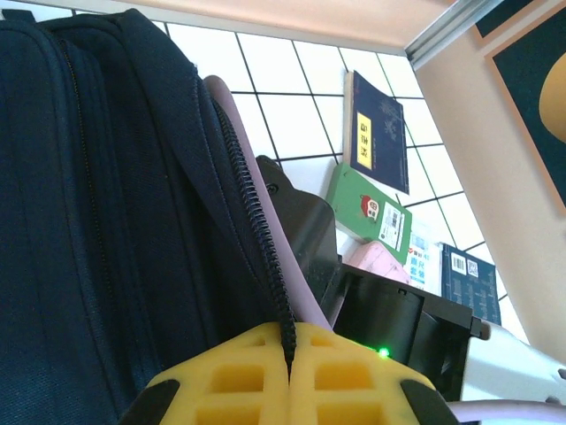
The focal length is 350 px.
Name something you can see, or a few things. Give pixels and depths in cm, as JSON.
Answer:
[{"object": "green book", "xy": [371, 208], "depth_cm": 49.3}, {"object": "navy book", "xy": [379, 133], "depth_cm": 56.5}]

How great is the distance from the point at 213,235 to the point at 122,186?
1.43 inches

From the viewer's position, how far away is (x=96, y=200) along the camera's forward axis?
11.2 cm

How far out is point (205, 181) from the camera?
9.6cm

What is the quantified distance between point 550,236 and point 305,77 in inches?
20.43

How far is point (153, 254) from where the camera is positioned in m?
0.109

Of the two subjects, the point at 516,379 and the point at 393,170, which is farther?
the point at 393,170

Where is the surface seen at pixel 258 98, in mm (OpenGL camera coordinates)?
(-31, 156, -471)

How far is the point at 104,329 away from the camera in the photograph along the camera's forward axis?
0.334 ft

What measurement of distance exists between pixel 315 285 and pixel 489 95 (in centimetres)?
70.4

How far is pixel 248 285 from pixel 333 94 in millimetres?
512

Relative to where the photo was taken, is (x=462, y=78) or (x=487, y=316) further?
(x=462, y=78)

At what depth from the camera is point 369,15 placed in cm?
59.4

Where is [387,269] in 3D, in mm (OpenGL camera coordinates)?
(139, -72, -457)

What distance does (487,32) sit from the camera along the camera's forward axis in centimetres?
65.7

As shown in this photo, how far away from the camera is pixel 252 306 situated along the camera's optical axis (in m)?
0.099

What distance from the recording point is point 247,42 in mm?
493

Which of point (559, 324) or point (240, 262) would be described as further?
point (559, 324)
